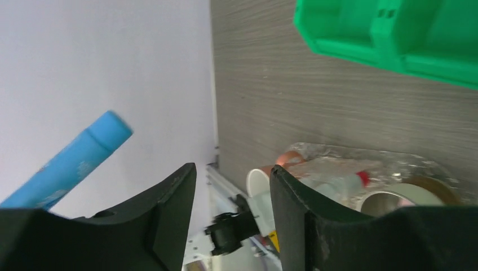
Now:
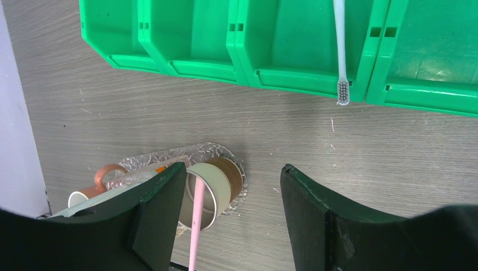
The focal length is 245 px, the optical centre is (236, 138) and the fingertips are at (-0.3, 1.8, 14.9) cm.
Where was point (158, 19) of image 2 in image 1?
[409, 4]
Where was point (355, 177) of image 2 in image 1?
out of view
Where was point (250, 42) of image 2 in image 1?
out of view
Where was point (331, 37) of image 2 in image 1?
out of view
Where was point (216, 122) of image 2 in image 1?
[439, 135]
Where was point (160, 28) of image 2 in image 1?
[406, 16]
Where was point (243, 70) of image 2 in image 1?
out of view
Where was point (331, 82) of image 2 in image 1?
out of view
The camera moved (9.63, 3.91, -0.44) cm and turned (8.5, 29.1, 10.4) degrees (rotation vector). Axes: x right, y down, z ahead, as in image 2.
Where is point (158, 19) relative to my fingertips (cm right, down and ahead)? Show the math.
Same point in image 1: (409, 4)
Lens distortion: small
With the camera's turn undone = (409, 4) rotated by (-8.5, -29.1, -10.4) degrees = (240, 52)
Disparity in x = 240 - 158 = 82 px
Pixels from centre = 240 - 236 = 4 px
Depth = (focal length * move right - pixels from centre * move ahead) / disparity = (245 * 9.63 - 4 * (-0.44)) / 82 = (2359.35 - (-1.76)) / 82 = 2361.11 / 82 = 28.8 cm
Right of the camera = (x - centre x) * depth / focal length = (158 - 236) * 28.8 / 245 = -9.2 cm
Down from the camera = (y - centre y) * depth / focal length = (19 - 138) * 28.8 / 245 = -14.0 cm
From the fingertips = (right, down, depth) - fingertips = (-9.2, -14.0, 28.8) - (-0.3, 1.8, 14.9) = (-8.9, -15.8, 13.9) cm
Between the fingers? no
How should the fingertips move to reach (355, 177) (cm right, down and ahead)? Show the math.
Same point in image 1: out of view, so can't triangulate
Depth: about 27.9 cm
Right of the camera: about 13.8 cm
Down from the camera: about 4.5 cm
From the fingertips = (right, down, depth) - fingertips = (13.8, 4.5, 27.9) - (-0.3, 1.8, 14.9) = (14.1, 2.7, 13.0) cm
Between the fingers? no
